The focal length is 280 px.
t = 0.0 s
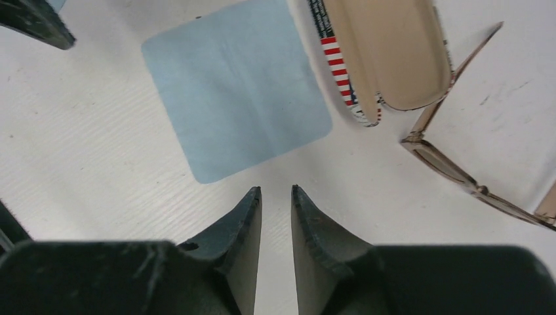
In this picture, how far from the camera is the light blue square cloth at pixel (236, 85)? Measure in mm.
254 millimetres
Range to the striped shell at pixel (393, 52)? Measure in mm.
245 millimetres
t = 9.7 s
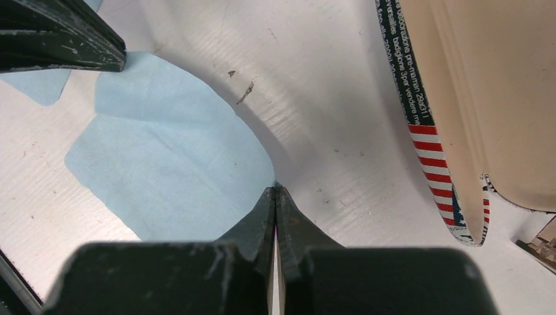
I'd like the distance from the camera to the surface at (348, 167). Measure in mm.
188 millimetres
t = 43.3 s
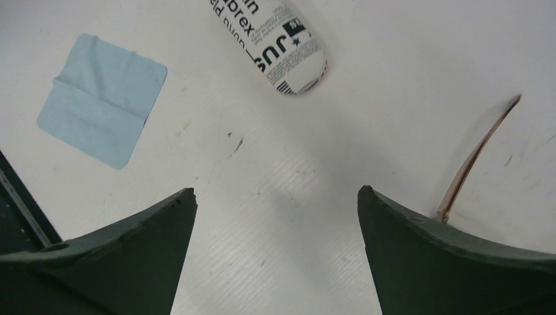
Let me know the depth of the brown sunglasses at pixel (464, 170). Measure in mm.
270 millimetres
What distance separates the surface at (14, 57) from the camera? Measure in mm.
372 millimetres
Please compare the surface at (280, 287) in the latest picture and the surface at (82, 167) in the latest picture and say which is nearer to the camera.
The surface at (280, 287) in the latest picture
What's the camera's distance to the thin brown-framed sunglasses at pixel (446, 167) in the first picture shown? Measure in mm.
236 millimetres
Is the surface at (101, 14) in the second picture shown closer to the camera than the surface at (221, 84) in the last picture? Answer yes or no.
Yes
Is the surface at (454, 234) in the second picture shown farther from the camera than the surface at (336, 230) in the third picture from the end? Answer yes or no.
Yes
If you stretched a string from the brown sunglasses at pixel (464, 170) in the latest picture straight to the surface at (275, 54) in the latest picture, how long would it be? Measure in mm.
215 millimetres
